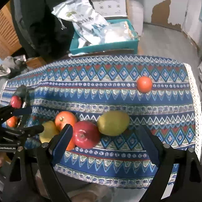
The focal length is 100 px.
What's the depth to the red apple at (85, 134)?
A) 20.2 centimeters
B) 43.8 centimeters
A
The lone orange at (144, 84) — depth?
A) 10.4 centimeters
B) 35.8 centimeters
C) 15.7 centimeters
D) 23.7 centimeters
D
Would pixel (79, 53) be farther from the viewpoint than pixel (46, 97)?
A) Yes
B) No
A
